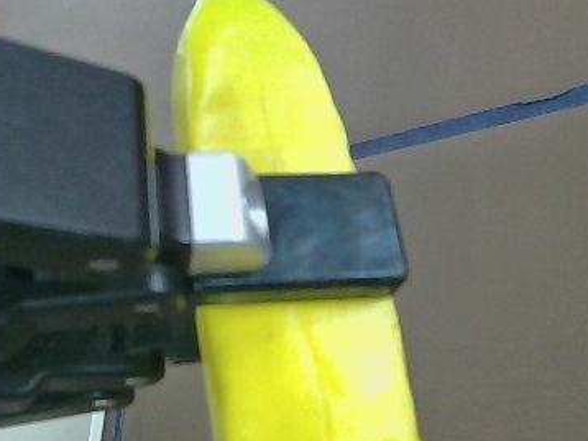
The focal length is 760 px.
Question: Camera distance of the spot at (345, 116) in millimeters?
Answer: 452 millimetres.

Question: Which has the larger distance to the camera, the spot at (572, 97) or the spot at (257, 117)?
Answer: The spot at (572, 97).

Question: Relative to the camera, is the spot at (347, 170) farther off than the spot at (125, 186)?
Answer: Yep.

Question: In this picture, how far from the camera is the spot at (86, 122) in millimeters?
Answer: 89 millimetres.

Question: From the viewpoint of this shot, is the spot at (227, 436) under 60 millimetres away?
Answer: Nope.

